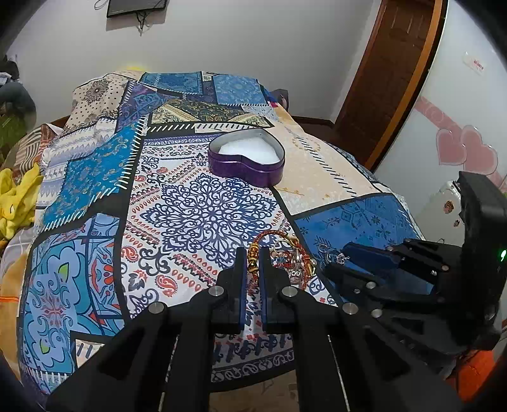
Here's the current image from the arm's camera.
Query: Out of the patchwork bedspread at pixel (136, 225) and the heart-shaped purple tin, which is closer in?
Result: The patchwork bedspread
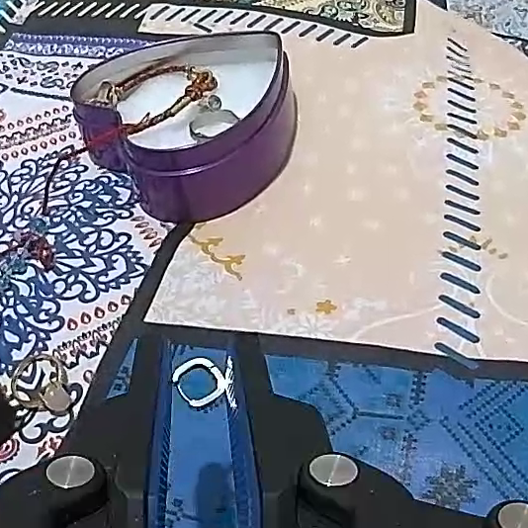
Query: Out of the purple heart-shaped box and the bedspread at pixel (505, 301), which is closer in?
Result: The bedspread
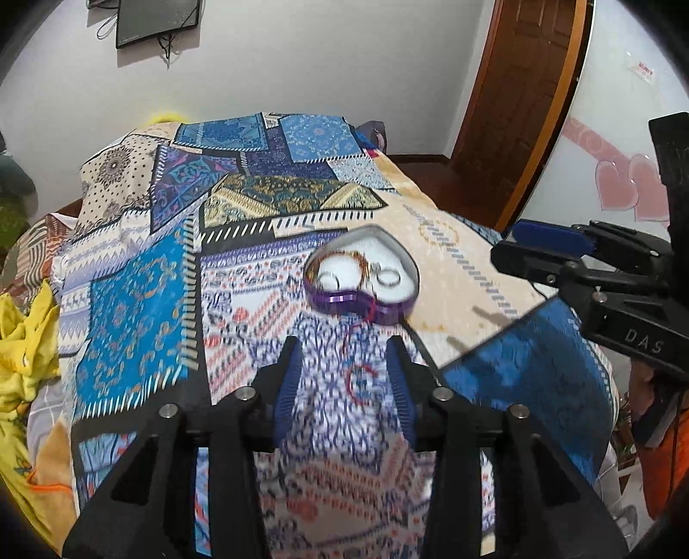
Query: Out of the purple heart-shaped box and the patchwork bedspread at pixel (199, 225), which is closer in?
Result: The purple heart-shaped box
